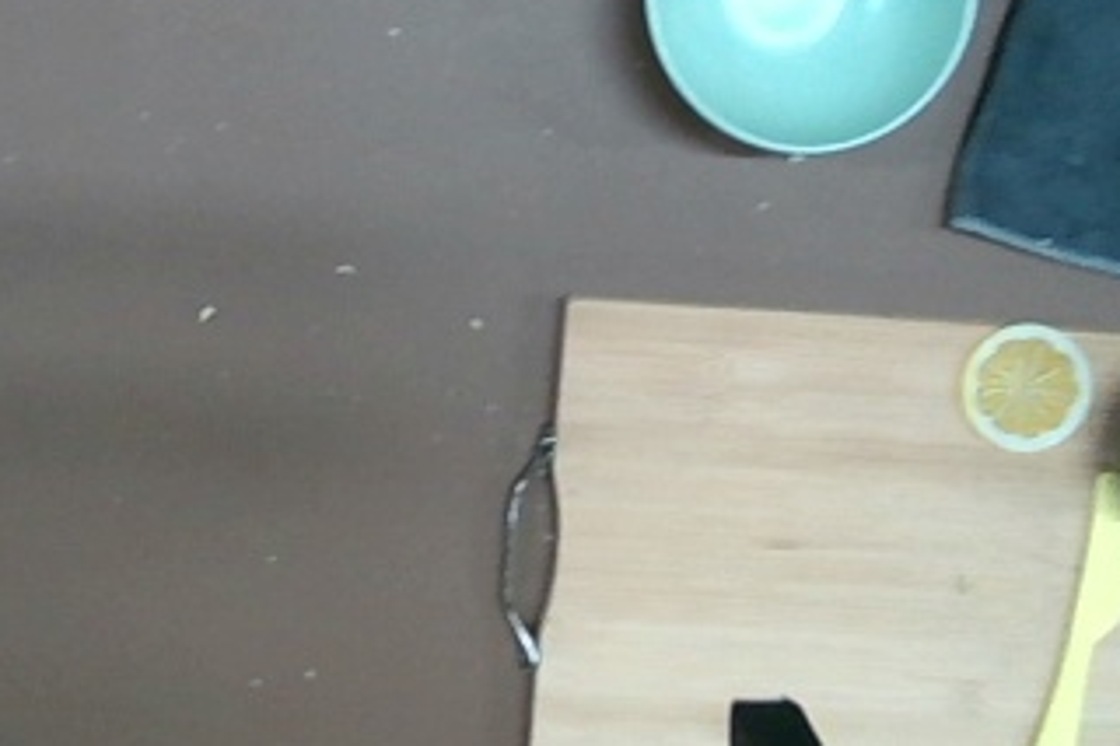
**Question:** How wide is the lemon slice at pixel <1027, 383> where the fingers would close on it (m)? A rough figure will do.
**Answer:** Around 0.06 m.

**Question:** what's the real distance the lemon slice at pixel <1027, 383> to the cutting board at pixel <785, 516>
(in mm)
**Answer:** Around 123 mm.

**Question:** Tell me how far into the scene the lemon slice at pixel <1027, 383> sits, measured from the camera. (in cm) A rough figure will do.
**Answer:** Around 60 cm.

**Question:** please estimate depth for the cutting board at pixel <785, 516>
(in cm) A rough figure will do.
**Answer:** Around 61 cm.

